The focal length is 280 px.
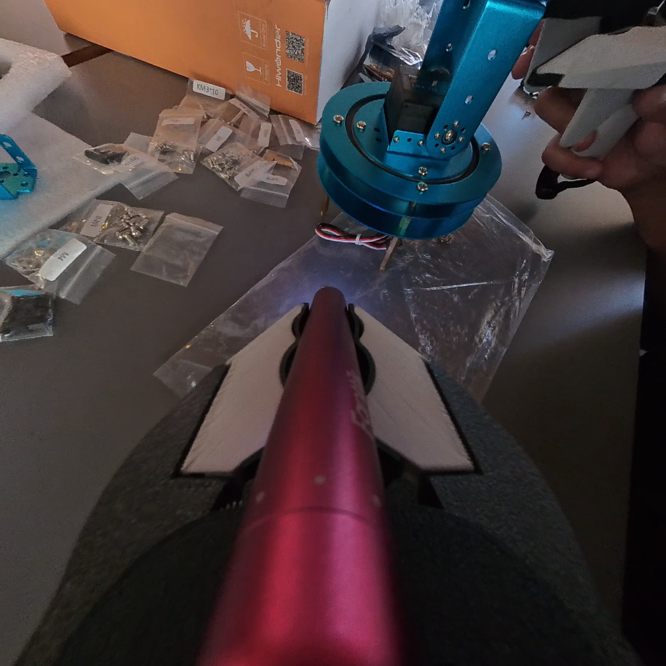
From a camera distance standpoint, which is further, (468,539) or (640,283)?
(640,283)

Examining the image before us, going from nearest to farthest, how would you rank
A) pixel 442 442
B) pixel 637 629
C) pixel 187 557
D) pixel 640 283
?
pixel 187 557 → pixel 442 442 → pixel 637 629 → pixel 640 283

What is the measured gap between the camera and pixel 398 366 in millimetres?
93

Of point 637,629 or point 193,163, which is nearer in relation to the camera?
point 637,629

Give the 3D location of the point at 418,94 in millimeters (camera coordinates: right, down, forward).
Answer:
(47, -130, 152)

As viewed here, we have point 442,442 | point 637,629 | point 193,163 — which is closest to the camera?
point 442,442

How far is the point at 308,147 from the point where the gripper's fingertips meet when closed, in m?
0.209

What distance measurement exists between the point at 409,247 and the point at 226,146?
188 mm

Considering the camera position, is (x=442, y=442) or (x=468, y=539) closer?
(x=468, y=539)

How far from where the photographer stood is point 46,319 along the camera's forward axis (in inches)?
6.74

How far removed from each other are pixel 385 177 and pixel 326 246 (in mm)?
79

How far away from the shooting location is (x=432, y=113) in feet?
0.501

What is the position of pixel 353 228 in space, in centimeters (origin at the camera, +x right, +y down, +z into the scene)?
(1.7, -9.0, 24.1)

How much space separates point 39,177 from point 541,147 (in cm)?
50.7

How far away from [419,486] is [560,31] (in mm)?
285

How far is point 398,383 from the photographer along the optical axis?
0.282 ft

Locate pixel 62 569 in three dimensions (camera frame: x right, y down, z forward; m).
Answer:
(-0.125, 0.109, 0.129)

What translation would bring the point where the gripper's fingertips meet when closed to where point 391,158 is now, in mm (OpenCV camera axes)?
(35, -91, 16)

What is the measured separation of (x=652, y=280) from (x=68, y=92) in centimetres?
59.0

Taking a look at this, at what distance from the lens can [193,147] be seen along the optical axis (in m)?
0.246

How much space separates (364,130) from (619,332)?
0.267 m

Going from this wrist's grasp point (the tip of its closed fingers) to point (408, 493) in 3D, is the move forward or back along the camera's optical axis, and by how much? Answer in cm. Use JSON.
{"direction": "back", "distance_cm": 9.4}

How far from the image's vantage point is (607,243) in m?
0.287

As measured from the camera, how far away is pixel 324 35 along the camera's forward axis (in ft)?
0.748

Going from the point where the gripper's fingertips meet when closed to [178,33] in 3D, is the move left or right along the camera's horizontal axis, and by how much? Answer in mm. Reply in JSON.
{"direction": "left", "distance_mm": 143}

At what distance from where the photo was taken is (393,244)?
7.79 inches

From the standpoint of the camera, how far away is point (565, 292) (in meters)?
0.249
